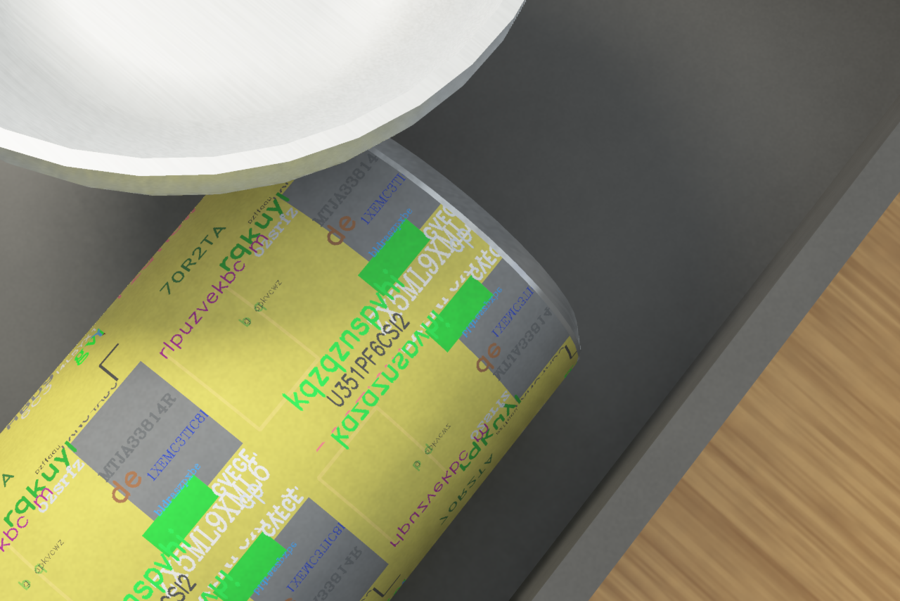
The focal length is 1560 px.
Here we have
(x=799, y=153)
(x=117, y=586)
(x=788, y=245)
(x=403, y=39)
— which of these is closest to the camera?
(x=117, y=586)

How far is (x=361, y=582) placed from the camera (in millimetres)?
267

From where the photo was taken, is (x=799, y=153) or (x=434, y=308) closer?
(x=434, y=308)

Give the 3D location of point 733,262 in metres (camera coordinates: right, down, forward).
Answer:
(0.061, -0.008, 0.337)

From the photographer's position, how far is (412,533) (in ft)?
0.891

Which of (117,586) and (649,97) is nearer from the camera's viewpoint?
(117,586)

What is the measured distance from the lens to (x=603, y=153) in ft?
1.121

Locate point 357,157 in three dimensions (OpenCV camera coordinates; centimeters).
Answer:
(-1.6, -2.4, 26.6)

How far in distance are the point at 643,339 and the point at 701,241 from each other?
2.5 centimetres

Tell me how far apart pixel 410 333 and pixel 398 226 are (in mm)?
18

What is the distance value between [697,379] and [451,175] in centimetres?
9.2

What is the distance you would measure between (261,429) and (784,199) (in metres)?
0.141

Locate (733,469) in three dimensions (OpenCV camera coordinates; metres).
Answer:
(0.060, 0.036, 0.332)

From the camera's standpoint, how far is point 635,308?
33.5cm

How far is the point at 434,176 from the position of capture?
0.266m

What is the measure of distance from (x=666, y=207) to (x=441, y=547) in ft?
0.288

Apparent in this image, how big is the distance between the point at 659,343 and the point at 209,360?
114mm

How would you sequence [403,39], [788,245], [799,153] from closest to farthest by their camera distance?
[403,39] → [788,245] → [799,153]

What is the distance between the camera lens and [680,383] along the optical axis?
31.5 centimetres

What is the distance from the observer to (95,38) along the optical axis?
280 millimetres

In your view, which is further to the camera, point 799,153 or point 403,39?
point 799,153

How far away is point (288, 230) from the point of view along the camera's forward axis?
263 millimetres

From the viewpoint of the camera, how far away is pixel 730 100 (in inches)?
13.57
